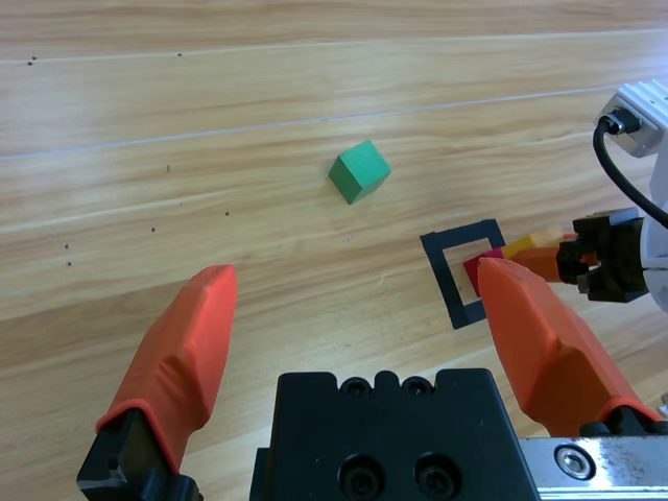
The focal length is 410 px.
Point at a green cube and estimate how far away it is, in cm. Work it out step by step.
Position in the image: (360, 172)
Edges: (336, 187), (381, 155)
Size in pixels = √((381 − 336)² + (187 − 155)²) = 55 px
Physical size ≈ 5.6 cm
Depth = focal length × physical size / size in pixels = 410 × 5.6 / 55 = 41.7 cm
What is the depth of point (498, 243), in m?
0.461
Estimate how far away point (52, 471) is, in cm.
29.5
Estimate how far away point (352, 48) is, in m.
0.493
